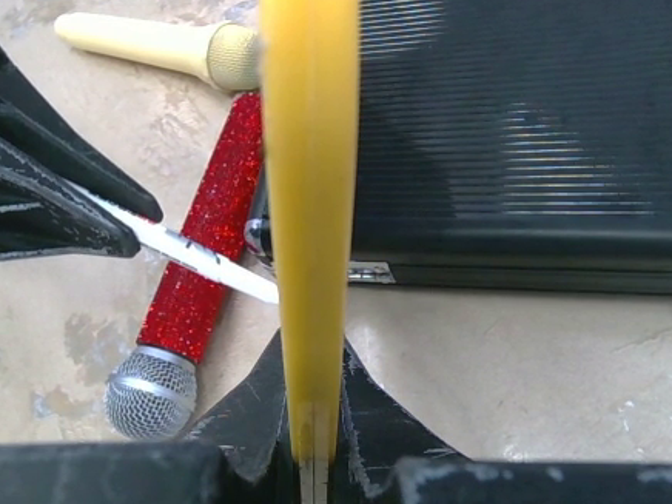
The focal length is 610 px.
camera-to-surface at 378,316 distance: 35 cm
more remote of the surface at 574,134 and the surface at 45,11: The surface at 45,11
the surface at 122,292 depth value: 41 cm
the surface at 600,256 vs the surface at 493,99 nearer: The surface at 600,256
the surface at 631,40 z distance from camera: 31 cm
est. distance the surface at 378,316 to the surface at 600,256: 12 cm
